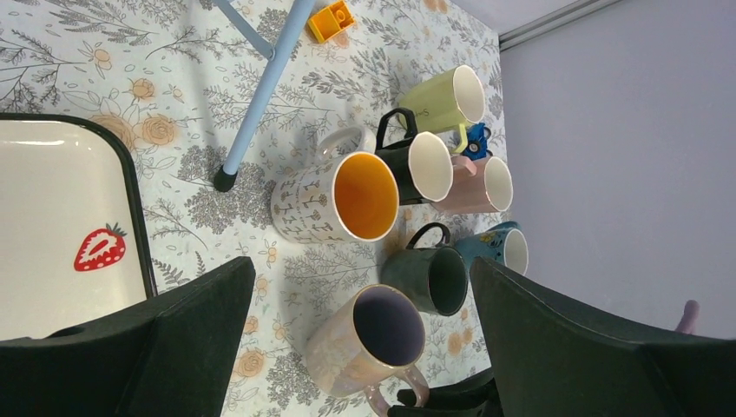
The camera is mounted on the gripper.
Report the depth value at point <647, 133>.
27.0 inches.
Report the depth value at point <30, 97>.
11.3 inches.
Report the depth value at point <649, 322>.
26.9 inches.
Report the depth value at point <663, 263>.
26.4 inches.
